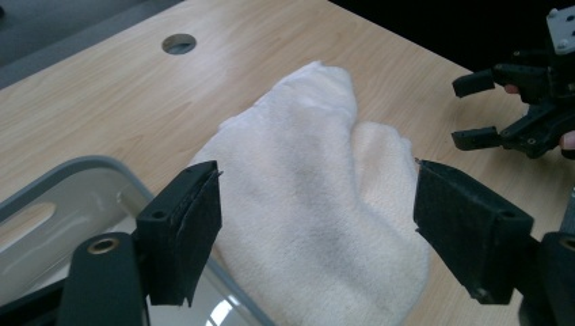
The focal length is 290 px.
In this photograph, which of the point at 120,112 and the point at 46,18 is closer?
the point at 120,112

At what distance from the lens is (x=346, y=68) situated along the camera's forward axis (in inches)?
16.45

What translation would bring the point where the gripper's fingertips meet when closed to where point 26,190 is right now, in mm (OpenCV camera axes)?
(-191, 13, 90)

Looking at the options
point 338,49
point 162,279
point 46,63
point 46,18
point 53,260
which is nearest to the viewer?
point 162,279

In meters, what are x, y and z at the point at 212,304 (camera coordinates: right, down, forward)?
(-0.062, 0.119, 0.245)

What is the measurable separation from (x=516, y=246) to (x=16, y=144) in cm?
43.9

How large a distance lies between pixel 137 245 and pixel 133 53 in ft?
1.416

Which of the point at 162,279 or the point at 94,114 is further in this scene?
the point at 94,114

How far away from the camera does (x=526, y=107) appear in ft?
1.280

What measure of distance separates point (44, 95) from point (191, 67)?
0.184 meters

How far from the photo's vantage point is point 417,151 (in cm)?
34.4

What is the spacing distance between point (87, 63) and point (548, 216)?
0.590m

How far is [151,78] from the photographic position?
39.0 cm

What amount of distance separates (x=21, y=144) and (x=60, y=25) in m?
1.424

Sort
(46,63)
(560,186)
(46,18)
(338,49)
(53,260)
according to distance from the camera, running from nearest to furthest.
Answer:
(53,260) < (560,186) < (338,49) < (46,63) < (46,18)

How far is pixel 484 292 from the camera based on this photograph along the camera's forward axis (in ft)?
0.231

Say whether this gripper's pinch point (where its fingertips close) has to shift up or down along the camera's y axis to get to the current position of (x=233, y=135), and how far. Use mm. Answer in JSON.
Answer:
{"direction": "up", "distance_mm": 33}

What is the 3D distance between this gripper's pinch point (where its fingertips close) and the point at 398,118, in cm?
29.6

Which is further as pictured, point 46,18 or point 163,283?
point 46,18

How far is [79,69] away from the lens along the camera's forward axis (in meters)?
0.392

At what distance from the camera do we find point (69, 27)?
135.3 cm

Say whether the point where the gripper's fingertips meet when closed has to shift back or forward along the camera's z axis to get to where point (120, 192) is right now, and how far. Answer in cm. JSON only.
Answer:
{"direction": "forward", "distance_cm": 13.0}

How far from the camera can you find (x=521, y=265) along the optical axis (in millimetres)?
66

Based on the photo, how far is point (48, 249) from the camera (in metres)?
0.238

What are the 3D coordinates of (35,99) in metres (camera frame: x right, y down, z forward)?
(-0.310, -0.078, 0.361)

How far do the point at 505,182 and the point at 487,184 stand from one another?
21 millimetres

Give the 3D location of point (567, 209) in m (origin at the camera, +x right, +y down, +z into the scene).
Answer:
(0.299, 0.050, 0.310)
